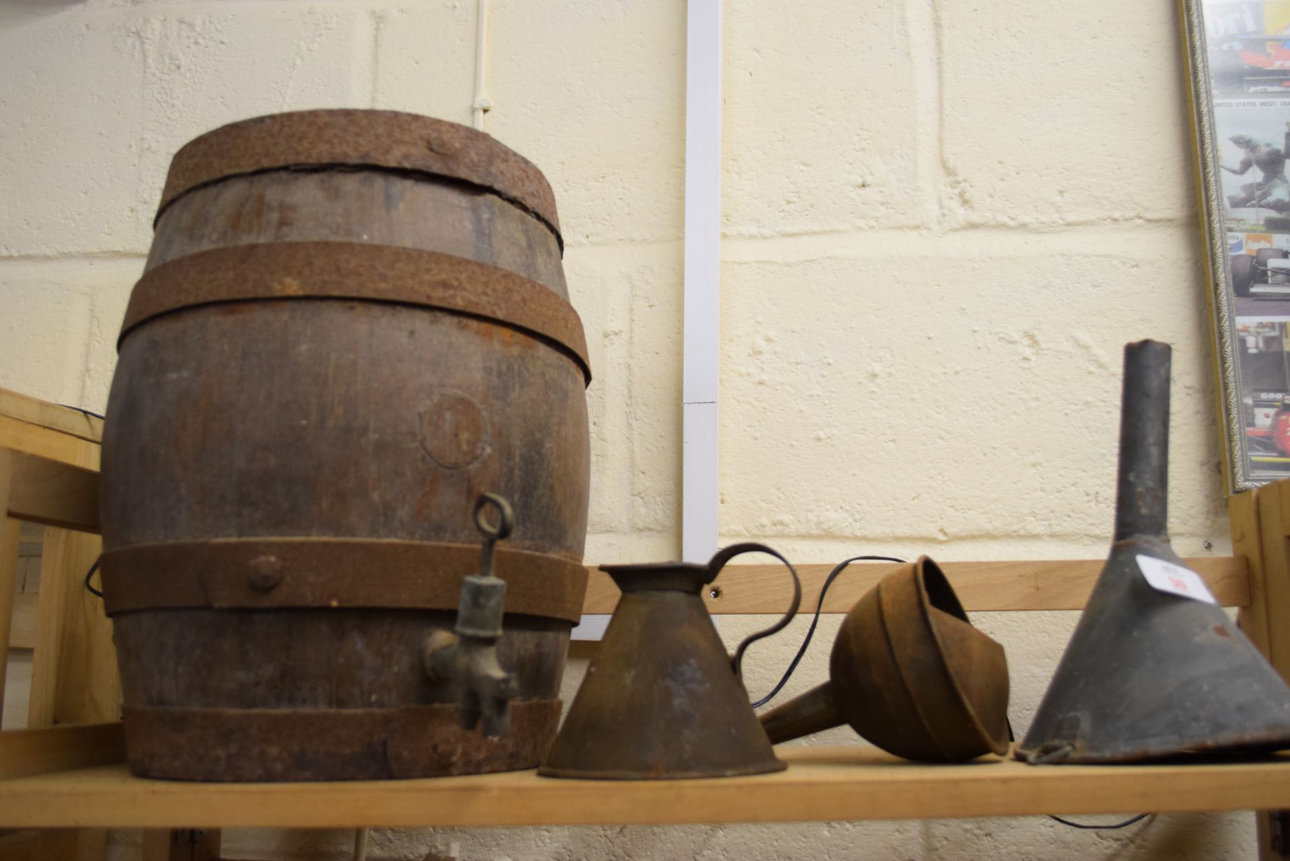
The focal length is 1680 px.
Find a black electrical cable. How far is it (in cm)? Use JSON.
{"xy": [817, 621], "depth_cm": 131.2}
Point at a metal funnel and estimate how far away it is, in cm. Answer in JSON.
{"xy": [908, 675], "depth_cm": 98.8}
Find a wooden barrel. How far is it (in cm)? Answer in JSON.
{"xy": [339, 447], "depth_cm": 95.2}
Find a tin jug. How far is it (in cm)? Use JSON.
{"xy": [667, 684], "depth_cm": 97.2}
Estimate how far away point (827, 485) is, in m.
1.360
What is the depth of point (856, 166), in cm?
142.0
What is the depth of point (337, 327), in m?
0.967
